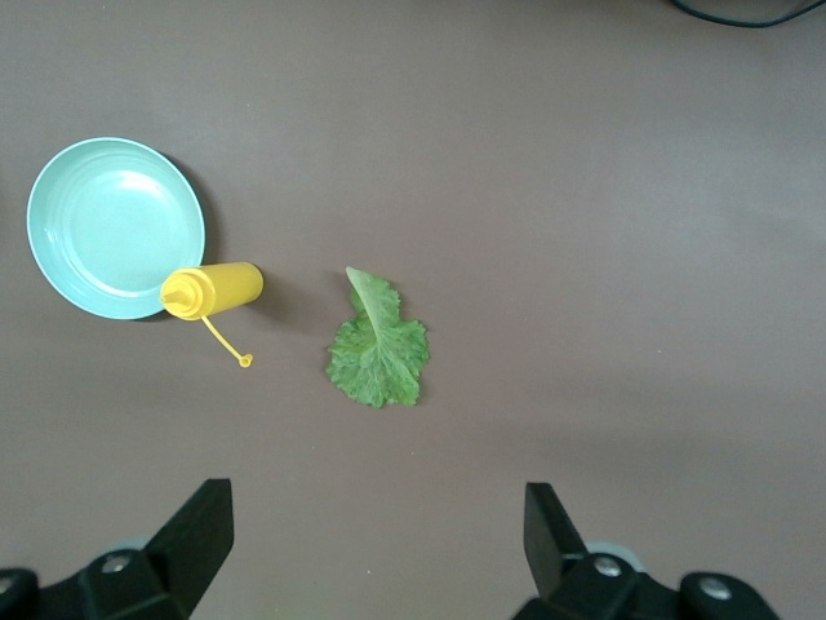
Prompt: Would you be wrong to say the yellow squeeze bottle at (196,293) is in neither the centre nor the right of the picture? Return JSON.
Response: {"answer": "no"}

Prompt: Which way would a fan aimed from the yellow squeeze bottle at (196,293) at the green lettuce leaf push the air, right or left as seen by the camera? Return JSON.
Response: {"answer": "right"}

